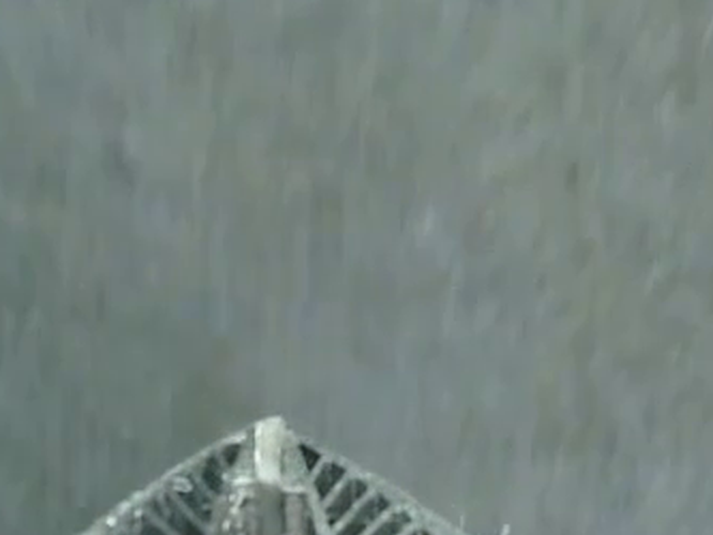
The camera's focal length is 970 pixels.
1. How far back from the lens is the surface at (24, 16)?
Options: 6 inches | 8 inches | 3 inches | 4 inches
6 inches
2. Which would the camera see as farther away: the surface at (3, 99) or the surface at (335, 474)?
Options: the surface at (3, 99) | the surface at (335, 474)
the surface at (3, 99)
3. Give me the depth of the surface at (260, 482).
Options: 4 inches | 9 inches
4 inches
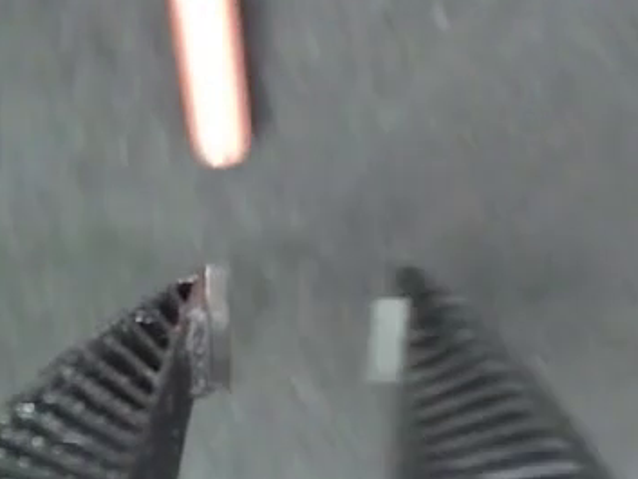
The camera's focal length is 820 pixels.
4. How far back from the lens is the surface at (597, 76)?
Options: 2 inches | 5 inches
5 inches
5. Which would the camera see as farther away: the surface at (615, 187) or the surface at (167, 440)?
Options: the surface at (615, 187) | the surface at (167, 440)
the surface at (615, 187)
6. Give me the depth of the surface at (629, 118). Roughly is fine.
5 inches
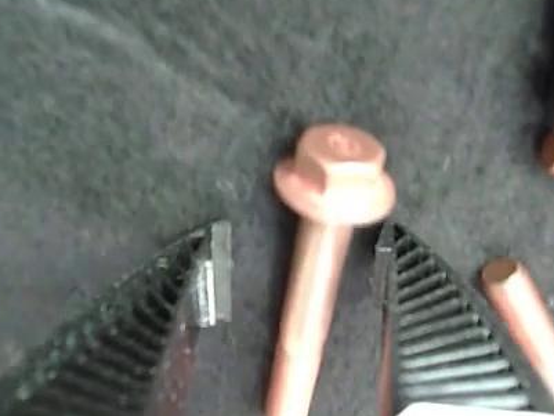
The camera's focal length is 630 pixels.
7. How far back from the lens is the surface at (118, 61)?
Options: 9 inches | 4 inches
4 inches
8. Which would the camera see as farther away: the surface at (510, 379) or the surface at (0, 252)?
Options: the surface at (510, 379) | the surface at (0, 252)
the surface at (0, 252)
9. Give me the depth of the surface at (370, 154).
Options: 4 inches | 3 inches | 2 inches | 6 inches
4 inches
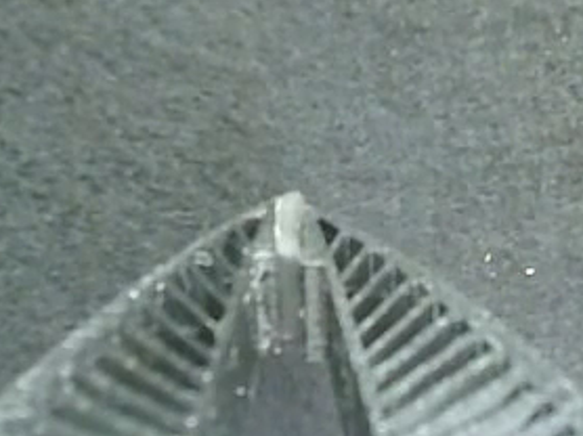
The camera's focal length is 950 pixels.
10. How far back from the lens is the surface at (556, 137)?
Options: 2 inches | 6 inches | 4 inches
6 inches
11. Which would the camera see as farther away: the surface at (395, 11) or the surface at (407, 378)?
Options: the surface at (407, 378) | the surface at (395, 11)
the surface at (395, 11)
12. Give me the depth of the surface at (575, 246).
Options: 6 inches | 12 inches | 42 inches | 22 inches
6 inches
